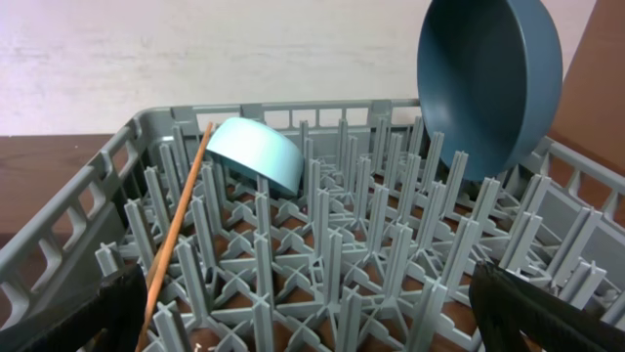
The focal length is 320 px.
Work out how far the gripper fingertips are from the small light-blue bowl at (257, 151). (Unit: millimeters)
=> 228 mm.
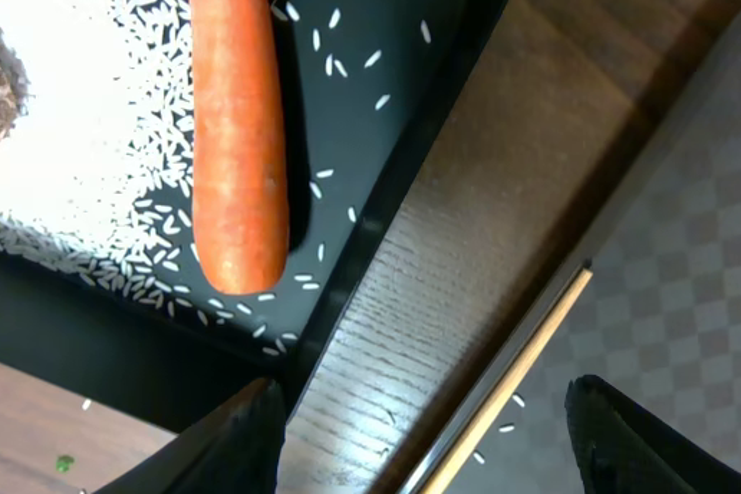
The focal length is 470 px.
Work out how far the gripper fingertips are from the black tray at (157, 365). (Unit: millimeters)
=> 121 mm.
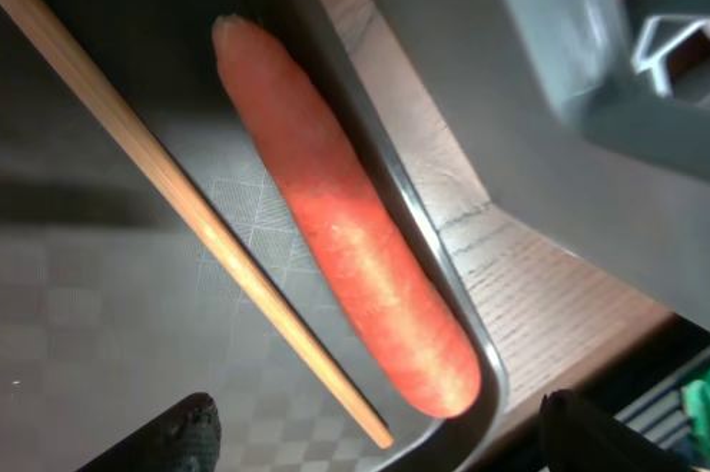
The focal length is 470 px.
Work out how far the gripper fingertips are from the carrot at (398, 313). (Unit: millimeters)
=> 43 mm.
